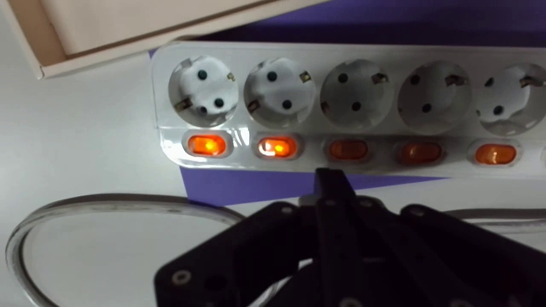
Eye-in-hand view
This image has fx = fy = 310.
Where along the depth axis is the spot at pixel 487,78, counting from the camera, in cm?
16.5 cm
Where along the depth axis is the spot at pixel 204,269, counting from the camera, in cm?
8.8 cm
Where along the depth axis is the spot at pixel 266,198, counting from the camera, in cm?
23.4 cm
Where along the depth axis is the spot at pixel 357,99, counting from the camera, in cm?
18.8 cm
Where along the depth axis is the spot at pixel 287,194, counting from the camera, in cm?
23.2 cm
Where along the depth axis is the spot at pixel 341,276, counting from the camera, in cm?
7.8 cm
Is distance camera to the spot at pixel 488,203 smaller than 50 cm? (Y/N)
Y
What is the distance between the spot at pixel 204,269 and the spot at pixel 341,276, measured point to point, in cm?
3.8 cm
